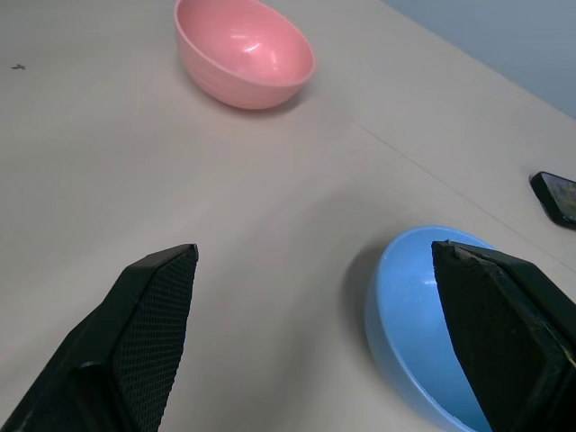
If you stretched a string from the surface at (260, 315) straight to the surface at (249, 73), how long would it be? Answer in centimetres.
25.8
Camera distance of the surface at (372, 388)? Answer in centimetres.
22.4
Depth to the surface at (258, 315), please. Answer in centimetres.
23.0
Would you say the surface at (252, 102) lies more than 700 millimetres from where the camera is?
No
